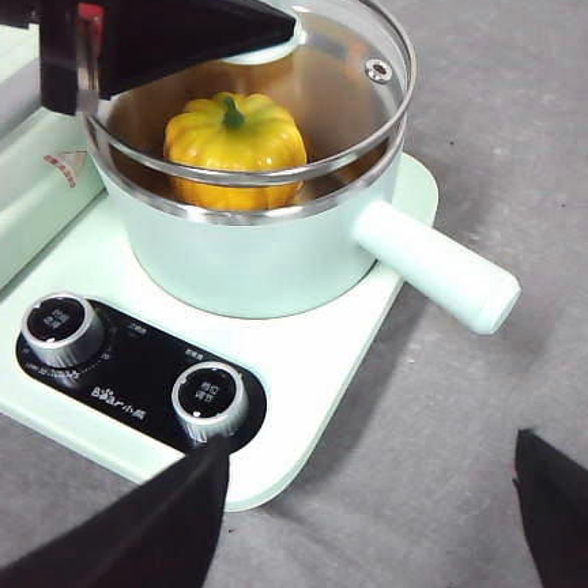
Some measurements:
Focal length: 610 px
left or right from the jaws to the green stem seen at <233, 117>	left
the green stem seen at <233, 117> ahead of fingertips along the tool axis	25 cm
